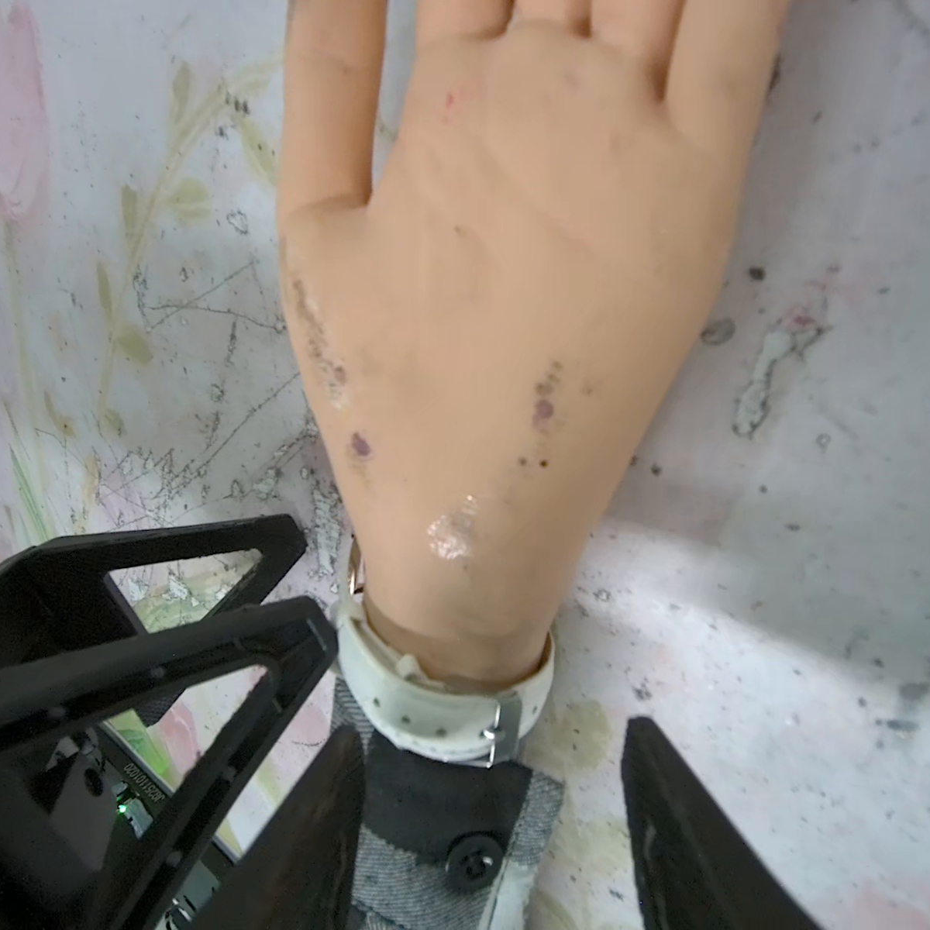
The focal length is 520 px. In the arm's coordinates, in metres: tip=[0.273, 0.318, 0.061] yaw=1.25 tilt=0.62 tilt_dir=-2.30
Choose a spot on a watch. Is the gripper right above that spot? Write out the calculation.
Watch: at (443, 708)
Where the gripper would land: (548, 681)
Offset right in the image ~ -0.015 m
Offset up in the image ~ -0.002 m
Image right, in the arm's axes = (cos(yaw), sin(yaw)) = (cos(1.25), sin(1.25)) = (0.315, 0.949)
Image up, in the arm's axes = (-sin(yaw), cos(yaw)) = (-0.949, 0.315)
Move = offset right * image right + offset up * image up = -0.015 * (0.315, 0.949) + (-0.002) * (-0.949, 0.315) = (-0.003, -0.015) m
New position = tip + move = (0.273, 0.318) + (-0.003, -0.015) = (0.270, 0.303) m
Length of the move = sqrt((-0.003)**2 + (-0.015)**2) = 0.015 m
Lined up (within 0.02 m)? 0.015 < 0.02, so yes
